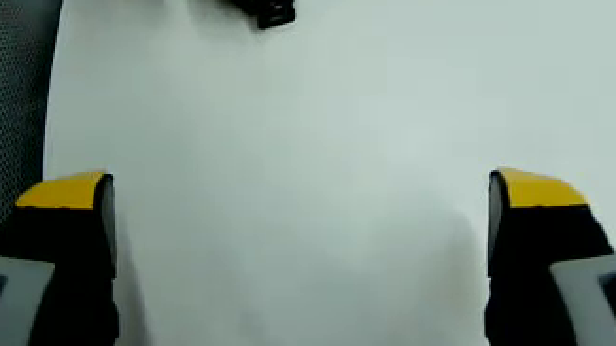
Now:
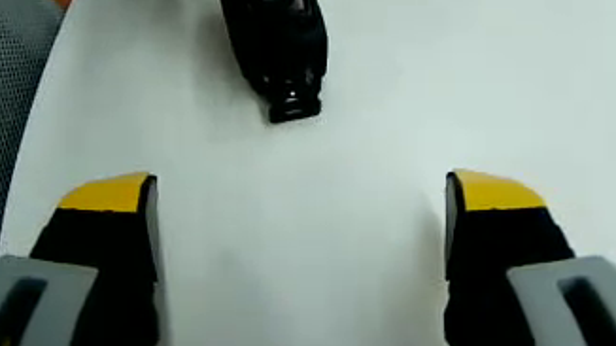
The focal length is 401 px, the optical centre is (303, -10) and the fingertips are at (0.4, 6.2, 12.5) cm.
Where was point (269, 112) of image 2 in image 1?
[256, 23]
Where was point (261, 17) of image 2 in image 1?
out of view
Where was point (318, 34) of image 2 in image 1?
out of view
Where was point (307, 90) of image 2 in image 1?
[284, 2]
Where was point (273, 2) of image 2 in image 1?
out of view
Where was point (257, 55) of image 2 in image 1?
out of view
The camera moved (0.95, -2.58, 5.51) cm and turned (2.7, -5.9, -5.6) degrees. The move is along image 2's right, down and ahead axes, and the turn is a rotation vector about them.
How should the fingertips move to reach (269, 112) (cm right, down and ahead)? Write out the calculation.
In image 1: (256, 23)
Lens distortion: small
Corrected for the turn = (256, 23) rotated by (-2.7, 5.9, 5.6) degrees = (293, 39)
Disparity in y = 39 − 112 = -73 px
Pixels from centre = 39 − (-10) = 49 px
Depth = (focal length × move down − pixels from centre × move ahead) / disparity = (401 × (-2.58) − 49 × 5.51) / (-73) = (-1034.58 − 269.99) / (-73) = -1304.57 / (-73) = 17.9 cm
Right of the camera ≈ -1.6 cm
Down from the camera ≈ 5.6 cm
Offset = (right, down, depth) − fingertips = (-1.6, 5.6, 17.9) − (0.4, 6.2, 12.5) = (-2.0, -0.6, 5.4) cm
Would the fingertips close on that exact spot? no
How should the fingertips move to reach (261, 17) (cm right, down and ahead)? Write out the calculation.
In image 1: out of view, so can't triangulate
Depth by eye ≈ 16.9 cm
Right of the camera = (x − centre x) × depth / focal length = (261 − 303) × 16.9 / 401 = -1.8 cm
Down from the camera = (y − centre y) × depth / focal length = (17 − (-10)) × 16.9 / 401 = 1.1 cm
Offset = (right, down, depth) − fingertips = (-1.8, 1.1, 16.9) − (0.4, 6.2, 12.5) = (-2.2, -5.1, 4.4) cm
Would the fingertips close on that exact spot? no
